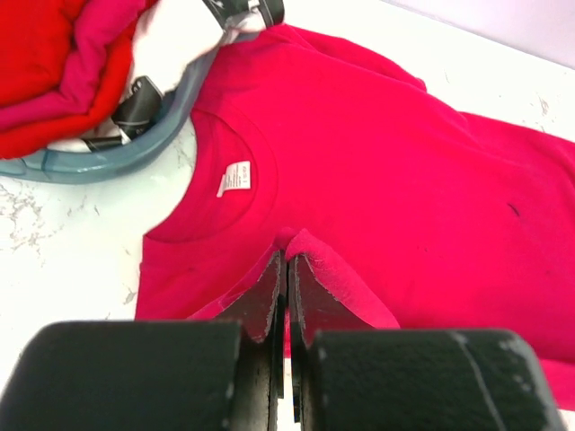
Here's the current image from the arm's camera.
Which is closer: the spot at 497,119, the spot at 94,92?
A: the spot at 497,119
B: the spot at 94,92
=> B
Give me the direct distance from the spot at 273,191 to the spot at 58,196.
A: 18.9 cm
B: 68.1 cm
C: 29.0 cm
D: 44.4 cm
=> A
The spot at 211,164 to the spot at 221,145, how far?
=> 2.2 cm
